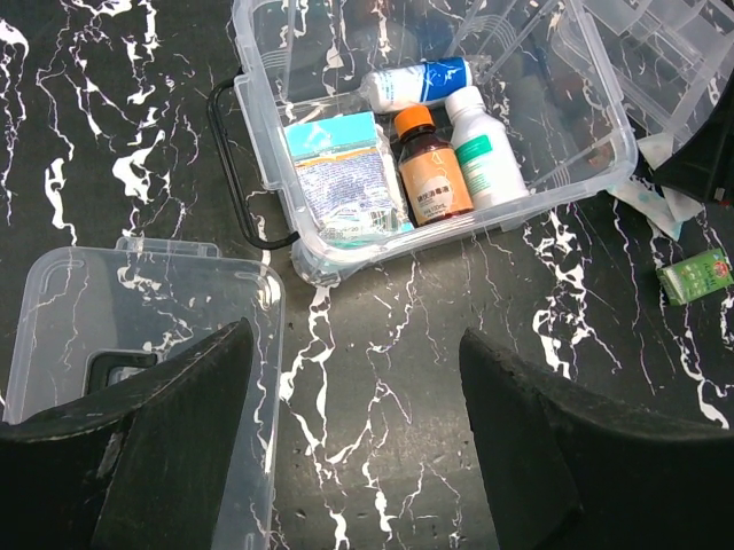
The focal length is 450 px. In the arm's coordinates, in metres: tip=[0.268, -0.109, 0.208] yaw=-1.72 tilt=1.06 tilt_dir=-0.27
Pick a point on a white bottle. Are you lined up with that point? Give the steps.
White bottle: pixel (479, 142)
Going straight down, the gripper lands at: (302, 347)
Offset right in the picture ≈ 0.126 m
Offset up in the picture ≈ 0.155 m
Picture right, in the arm's axes = (cos(yaw), sin(yaw)) = (cos(-1.72), sin(-1.72)) = (-0.149, -0.989)
Picture up, in the arm's axes = (-sin(yaw), cos(yaw)) = (0.989, -0.149)
Move = offset right × picture right + offset up × picture up = 0.126 × (-0.149, -0.989) + 0.155 × (0.989, -0.149) = (0.135, -0.148) m
Goal = tip + move = (0.268, -0.109) + (0.135, -0.148) = (0.403, -0.257) m
Distance to move = √(0.135² + (-0.148)²) = 0.200 m
Lined up (within 0.02 m)? 0.200 ≥ 0.02, so no
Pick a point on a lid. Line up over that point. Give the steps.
Lid: pixel (414, 117)
Going straight down, the gripper lands at: (302, 347)
Offset right in the picture ≈ 0.077 m
Offset up in the picture ≈ 0.173 m
Picture right, in the arm's axes = (cos(yaw), sin(yaw)) = (cos(-1.72), sin(-1.72)) = (-0.149, -0.989)
Picture up, in the arm's axes = (-sin(yaw), cos(yaw)) = (0.989, -0.149)
Move = offset right × picture right + offset up × picture up = 0.077 × (-0.149, -0.989) + 0.173 × (0.989, -0.149) = (0.160, -0.102) m
Goal = tip + move = (0.268, -0.109) + (0.160, -0.102) = (0.428, -0.211) m
Distance to move = √(0.160² + (-0.102)²) = 0.190 m
Already lined up (within 0.02 m)? 0.190 ≥ 0.02, so no
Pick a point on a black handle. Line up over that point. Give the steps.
Black handle: pixel (223, 146)
Going straight down, the gripper lands at: (302, 347)
Offset right in the picture ≈ -0.059 m
Offset up in the picture ≈ 0.125 m
Picture right, in the arm's axes = (cos(yaw), sin(yaw)) = (cos(-1.72), sin(-1.72)) = (-0.149, -0.989)
Picture up, in the arm's axes = (-sin(yaw), cos(yaw)) = (0.989, -0.149)
Move = offset right × picture right + offset up × picture up = -0.059 × (-0.149, -0.989) + 0.125 × (0.989, -0.149) = (0.132, 0.040) m
Goal = tip + move = (0.268, -0.109) + (0.132, 0.040) = (0.400, -0.069) m
Distance to move = √(0.132² + 0.040²) = 0.138 m
Already lined up (within 0.02 m)? 0.138 ≥ 0.02, so no
